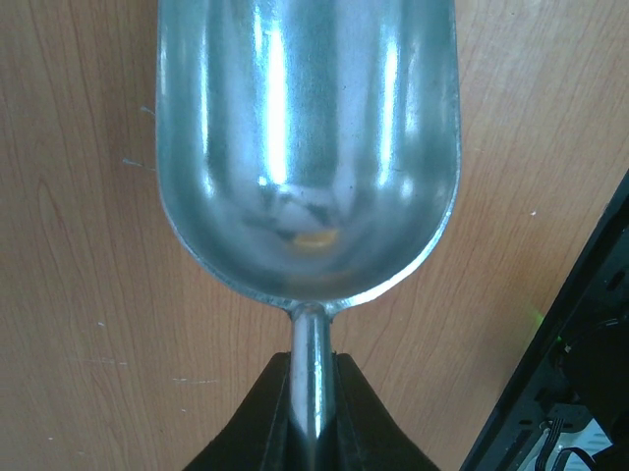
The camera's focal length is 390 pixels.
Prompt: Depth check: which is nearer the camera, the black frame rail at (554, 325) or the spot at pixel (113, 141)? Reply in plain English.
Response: The nearer one is the spot at pixel (113, 141).

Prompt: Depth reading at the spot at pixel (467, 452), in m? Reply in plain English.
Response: It's roughly 0.342 metres from the lens.

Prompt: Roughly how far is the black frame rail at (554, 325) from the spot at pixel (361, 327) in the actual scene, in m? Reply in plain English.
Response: I'd say 0.137 metres.

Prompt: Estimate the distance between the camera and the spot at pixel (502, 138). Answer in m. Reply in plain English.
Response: The depth is 0.202 metres.

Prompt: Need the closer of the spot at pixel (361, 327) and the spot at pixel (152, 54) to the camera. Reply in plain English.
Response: Should be the spot at pixel (152, 54).

